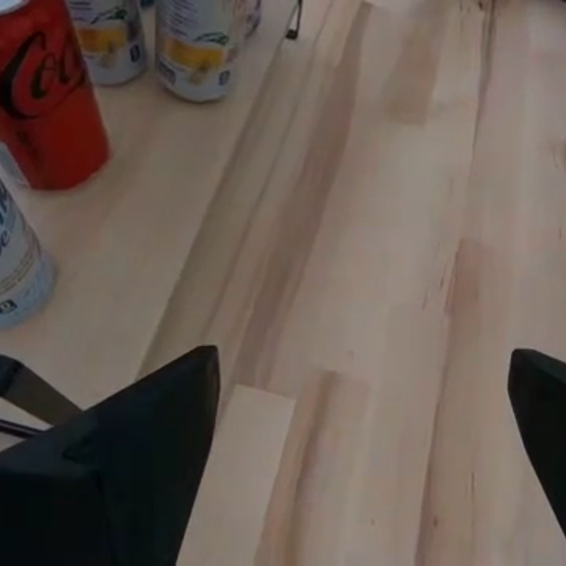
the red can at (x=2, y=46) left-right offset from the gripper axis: left: 16 centimeters
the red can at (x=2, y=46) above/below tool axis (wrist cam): up: 8 centimeters
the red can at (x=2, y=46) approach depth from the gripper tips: 15 centimeters
